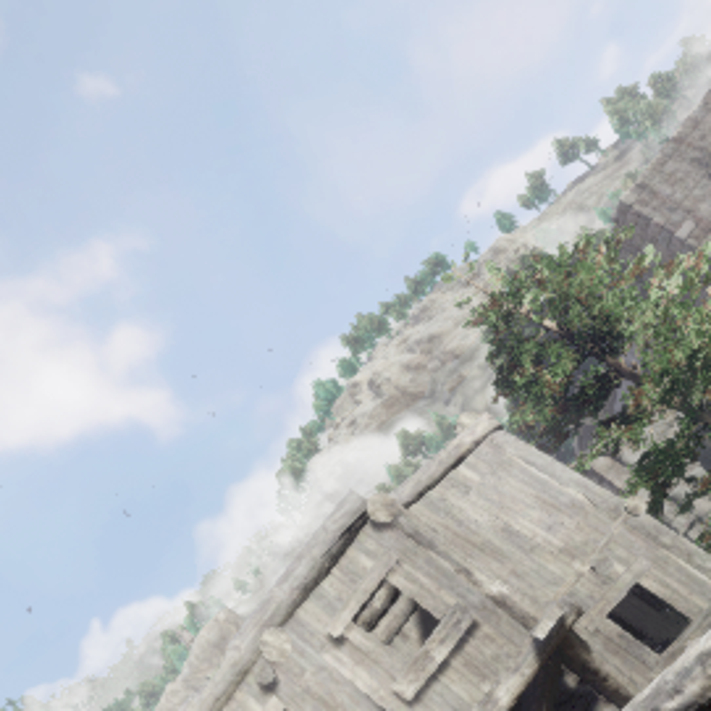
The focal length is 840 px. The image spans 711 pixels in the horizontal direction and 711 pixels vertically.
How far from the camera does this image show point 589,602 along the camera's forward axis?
1224 cm

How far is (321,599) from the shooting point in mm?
10735

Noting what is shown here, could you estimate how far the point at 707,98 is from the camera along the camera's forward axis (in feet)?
95.4

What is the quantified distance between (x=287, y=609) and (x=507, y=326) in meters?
7.89

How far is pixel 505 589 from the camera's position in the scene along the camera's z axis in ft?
33.8

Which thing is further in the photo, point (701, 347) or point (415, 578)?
point (701, 347)

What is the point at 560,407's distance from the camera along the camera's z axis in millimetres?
15570

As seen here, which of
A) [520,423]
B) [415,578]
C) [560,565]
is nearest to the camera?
[415,578]

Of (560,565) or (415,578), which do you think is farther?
(560,565)

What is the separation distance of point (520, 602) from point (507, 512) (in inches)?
112

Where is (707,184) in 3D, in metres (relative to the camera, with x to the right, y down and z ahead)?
(11.43, -5.31, 27.93)

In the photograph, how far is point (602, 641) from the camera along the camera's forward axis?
12.0 metres

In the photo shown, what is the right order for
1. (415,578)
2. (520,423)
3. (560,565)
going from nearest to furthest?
(415,578) < (560,565) < (520,423)

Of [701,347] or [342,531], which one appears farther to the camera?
[701,347]

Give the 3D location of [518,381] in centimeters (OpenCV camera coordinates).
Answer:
(311, 59, 1590)

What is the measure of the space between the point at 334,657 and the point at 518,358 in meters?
8.03

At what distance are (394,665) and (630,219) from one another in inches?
859

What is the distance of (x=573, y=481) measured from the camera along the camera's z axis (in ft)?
42.4

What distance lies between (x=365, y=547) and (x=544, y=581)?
3269 mm

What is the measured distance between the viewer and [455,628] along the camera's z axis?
399 inches

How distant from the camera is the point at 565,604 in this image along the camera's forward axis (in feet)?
32.7

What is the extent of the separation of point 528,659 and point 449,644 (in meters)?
0.98

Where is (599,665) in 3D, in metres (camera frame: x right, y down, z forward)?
(3.12, 3.97, 10.22)
